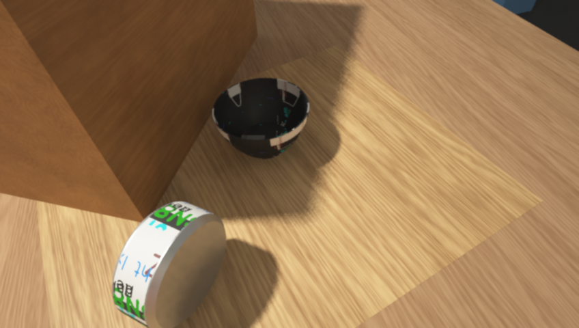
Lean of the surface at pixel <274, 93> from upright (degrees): 19 degrees
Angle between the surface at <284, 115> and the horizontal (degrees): 58 degrees
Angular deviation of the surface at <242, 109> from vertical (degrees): 27 degrees
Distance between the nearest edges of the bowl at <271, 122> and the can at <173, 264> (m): 0.079m
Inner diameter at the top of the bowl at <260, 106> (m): 0.094m
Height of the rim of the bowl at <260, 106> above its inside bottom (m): 0.046m
